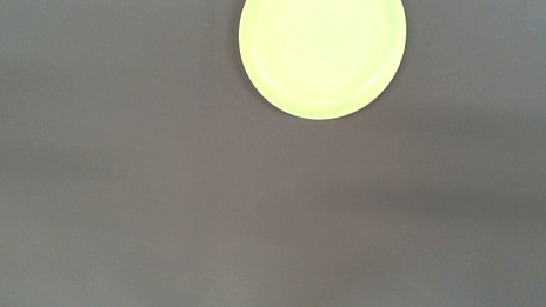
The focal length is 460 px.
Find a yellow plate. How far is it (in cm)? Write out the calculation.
Pixel: (321, 21)
Endpoints: (239, 32), (405, 32)
Span in pixels = 405 - 239 = 166 px
Physical span ≈ 18.5 cm
Distance = focal length · physical span / span in pixels = 460 · 18.5 / 166 = 51.3 cm
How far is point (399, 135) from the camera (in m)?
0.559
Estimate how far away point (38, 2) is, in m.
0.513
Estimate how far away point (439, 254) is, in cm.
62.1
